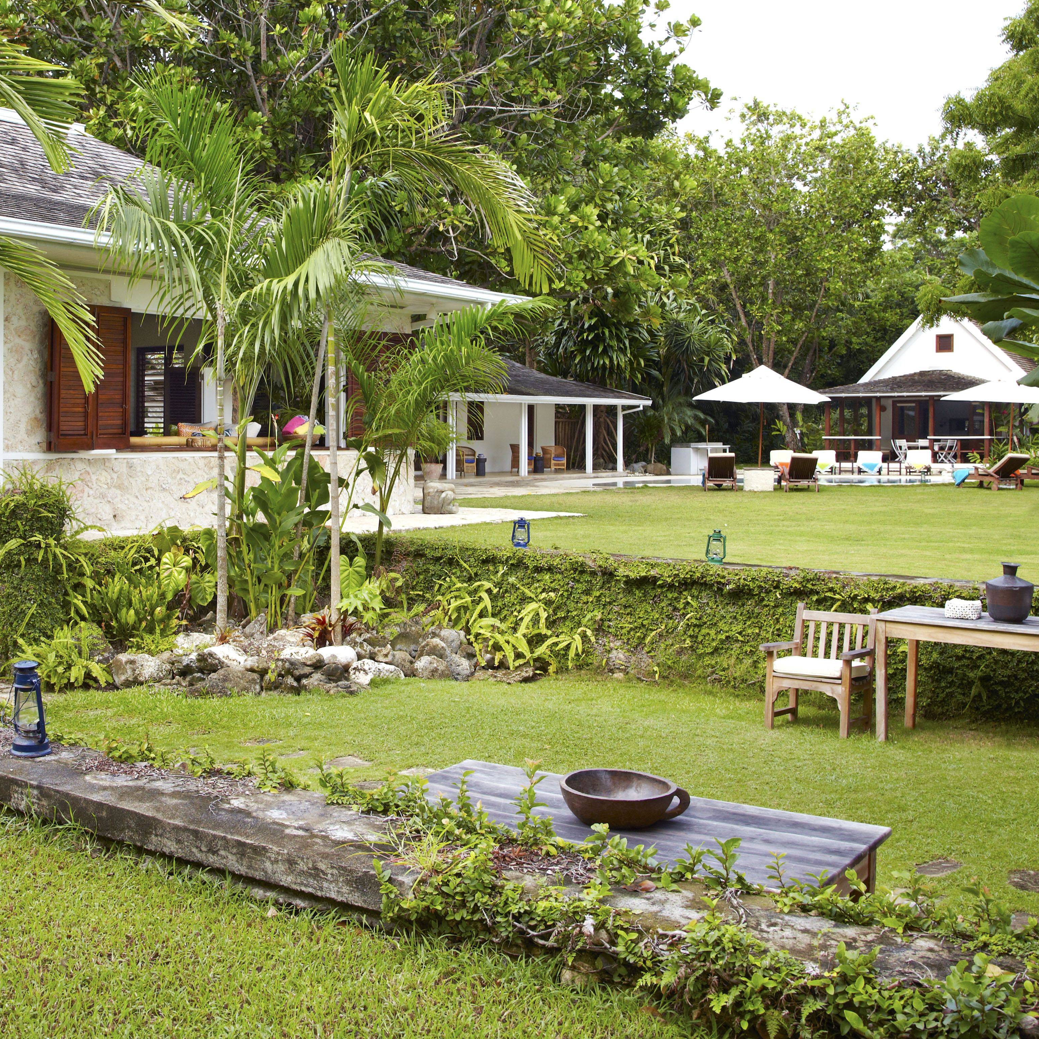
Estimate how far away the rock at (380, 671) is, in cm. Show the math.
Edges: (349, 673), (402, 671)
True size ~ 34.4 cm
Apparent size = sqrt((402 - 349)**2 + (673 - 671)**2) = 53 px
Focal length ~ 1210 px
Distance = focal length * true size / apparent size = 1210 * 34.4 / 53 = 785.4 cm
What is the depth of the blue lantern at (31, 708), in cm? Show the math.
Edges: (31, 660), (31, 757)
True size ~ 35.0 cm
Apparent size = 757 - 660 = 97 px
Distance = focal length * true size / apparent size = 1210 * 35.0 / 97 = 436.6 cm
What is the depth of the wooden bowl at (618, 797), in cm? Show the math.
Edges: (561, 794), (690, 801)
True size ~ 36.9 cm
Apparent size = sqrt((690 - 561)**2 + (801 - 794)**2) = 129 px
Distance = focal length * true size / apparent size = 1210 * 36.9 / 129 = 346.1 cm
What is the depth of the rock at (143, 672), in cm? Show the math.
Edges: (111, 675), (170, 665)
True size ~ 37.1 cm
Apparent size = sqrt((170 - 111)**2 + (675 - 665)**2) = 60 px
Distance = focal length * true size / apparent size = 1210 * 37.1 / 60 = 748.2 cm
